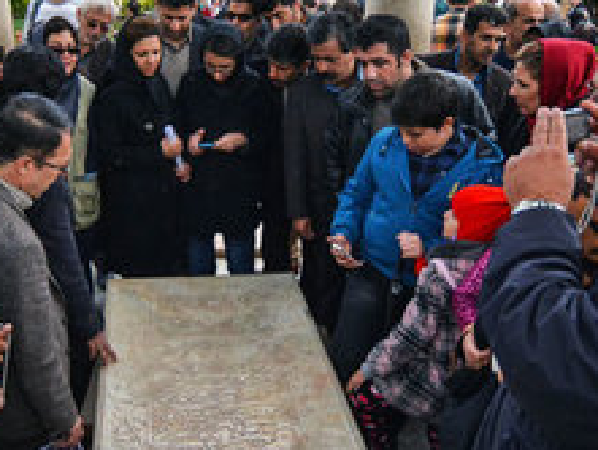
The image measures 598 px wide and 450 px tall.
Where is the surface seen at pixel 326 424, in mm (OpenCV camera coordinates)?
(101, 817, 3040)

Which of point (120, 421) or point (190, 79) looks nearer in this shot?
point (120, 421)

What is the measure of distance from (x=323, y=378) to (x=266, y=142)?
1.65 metres

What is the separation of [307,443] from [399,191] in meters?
1.13

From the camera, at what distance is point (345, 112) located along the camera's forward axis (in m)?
3.96

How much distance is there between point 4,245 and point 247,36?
3481mm

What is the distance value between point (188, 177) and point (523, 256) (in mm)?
3034

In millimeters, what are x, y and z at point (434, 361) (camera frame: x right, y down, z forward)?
(483, 495, 2706)

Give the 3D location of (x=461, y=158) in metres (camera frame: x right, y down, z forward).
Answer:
(0.68, -0.29, 3.16)

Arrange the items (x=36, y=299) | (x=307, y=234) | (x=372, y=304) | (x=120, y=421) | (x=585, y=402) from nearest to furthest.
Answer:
1. (x=585, y=402)
2. (x=36, y=299)
3. (x=120, y=421)
4. (x=372, y=304)
5. (x=307, y=234)

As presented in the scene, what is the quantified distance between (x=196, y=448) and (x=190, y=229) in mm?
1857

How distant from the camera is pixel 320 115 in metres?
4.06

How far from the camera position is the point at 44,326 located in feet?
8.15

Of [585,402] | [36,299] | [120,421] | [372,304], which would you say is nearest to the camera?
[585,402]

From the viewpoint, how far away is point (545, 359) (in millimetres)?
1383

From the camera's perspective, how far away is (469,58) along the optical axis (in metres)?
4.97

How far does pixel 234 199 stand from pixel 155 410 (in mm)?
1682

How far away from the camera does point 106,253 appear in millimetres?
4513

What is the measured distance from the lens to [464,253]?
2576 millimetres

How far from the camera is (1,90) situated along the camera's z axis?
3554mm

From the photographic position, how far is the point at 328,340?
4226 mm

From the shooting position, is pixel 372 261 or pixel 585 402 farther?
pixel 372 261

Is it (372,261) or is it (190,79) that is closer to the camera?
(372,261)
